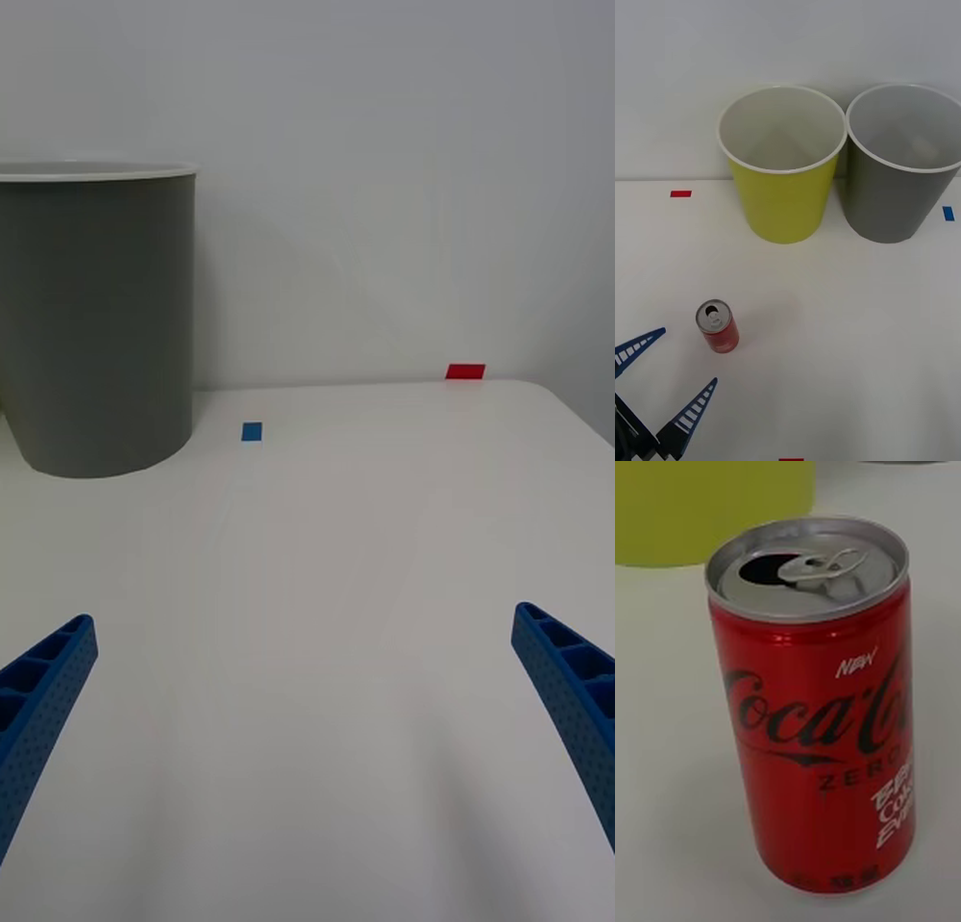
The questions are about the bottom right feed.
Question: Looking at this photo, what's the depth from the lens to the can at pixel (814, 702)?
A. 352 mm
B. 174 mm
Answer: B. 174 mm

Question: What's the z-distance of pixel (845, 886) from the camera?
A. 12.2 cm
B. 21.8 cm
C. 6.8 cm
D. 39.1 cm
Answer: B. 21.8 cm

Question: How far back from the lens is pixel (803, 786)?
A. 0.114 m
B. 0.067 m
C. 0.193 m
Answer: C. 0.193 m

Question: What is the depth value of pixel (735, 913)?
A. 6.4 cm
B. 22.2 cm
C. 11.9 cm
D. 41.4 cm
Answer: B. 22.2 cm

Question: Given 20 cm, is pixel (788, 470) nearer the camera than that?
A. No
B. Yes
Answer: A. No

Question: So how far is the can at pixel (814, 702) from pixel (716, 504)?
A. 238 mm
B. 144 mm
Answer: A. 238 mm

